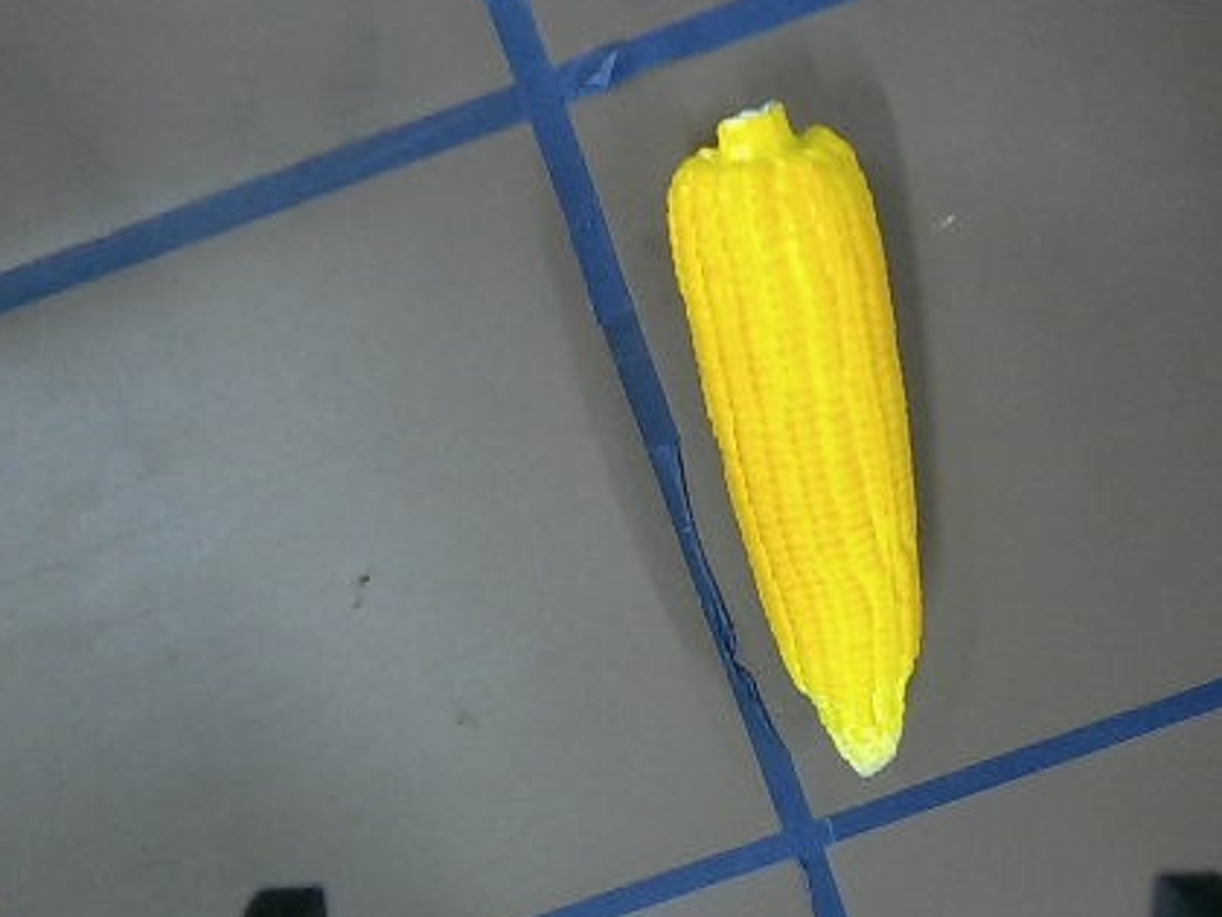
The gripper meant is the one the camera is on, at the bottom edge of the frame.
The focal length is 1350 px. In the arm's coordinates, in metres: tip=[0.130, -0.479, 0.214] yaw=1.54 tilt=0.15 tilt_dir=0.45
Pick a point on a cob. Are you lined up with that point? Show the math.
Cob: at (778, 248)
Where the gripper would land: (621, 444)
Offset right in the image ≈ 0.035 m
Offset up in the image ≈ 0.059 m
Image right, in the arm's axes = (cos(yaw), sin(yaw)) = (cos(1.54), sin(1.54)) = (0.031, 1.000)
Image up, in the arm's axes = (-sin(yaw), cos(yaw)) = (-1.000, 0.031)
Move = offset right × image right + offset up × image up = 0.035 × (0.031, 1.000) + 0.059 × (-1.000, 0.031) = (-0.058, 0.037) m
New position = tip + move = (0.130, -0.479) + (-0.058, 0.037) = (0.072, -0.442) m
Distance to move = √((-0.058)² + 0.037²) = 0.069 m
Lined up (within 0.02 m)? 0.069 ≥ 0.02, so no
